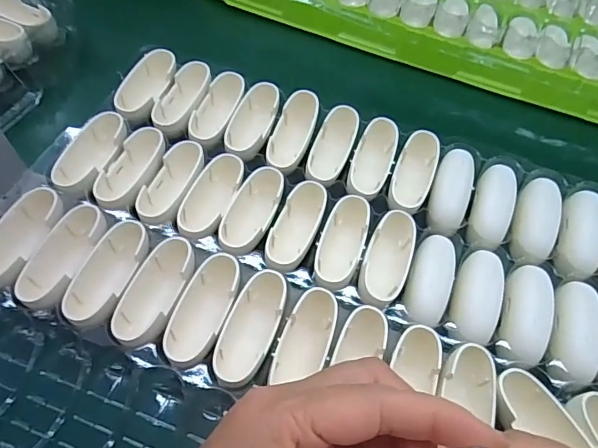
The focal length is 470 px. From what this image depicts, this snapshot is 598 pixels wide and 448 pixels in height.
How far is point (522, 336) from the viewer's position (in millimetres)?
275

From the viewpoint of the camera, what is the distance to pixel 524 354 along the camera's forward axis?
27.2cm

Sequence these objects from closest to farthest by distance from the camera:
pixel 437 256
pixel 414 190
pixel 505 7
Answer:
pixel 437 256 < pixel 414 190 < pixel 505 7

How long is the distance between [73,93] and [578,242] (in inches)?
17.04

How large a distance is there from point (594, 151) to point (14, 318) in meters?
0.488

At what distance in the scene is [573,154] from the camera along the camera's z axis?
44.4cm

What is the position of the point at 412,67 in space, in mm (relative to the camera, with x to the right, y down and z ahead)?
(105, -145, 431)

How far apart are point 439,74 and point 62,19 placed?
34.2 cm

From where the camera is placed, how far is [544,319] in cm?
28.3

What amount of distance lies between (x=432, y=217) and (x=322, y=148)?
4.02 inches

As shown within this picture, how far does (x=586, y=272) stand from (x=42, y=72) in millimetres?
447

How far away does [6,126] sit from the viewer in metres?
0.365

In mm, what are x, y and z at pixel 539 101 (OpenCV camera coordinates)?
(210, -108, 407)

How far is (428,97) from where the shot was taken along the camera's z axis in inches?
17.38

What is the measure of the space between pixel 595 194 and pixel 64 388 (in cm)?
36.9

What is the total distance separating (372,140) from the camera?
14.53 inches

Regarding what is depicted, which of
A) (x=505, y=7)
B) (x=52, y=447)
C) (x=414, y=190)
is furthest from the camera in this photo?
(x=505, y=7)

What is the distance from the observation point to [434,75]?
433mm

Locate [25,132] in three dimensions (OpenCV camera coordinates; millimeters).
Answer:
(-224, -75, 383)

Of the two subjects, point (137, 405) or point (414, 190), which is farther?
point (414, 190)

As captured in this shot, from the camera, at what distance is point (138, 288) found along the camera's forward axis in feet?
0.930

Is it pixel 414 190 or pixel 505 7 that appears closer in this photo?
pixel 414 190

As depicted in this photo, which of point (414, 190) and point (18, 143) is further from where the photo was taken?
point (18, 143)
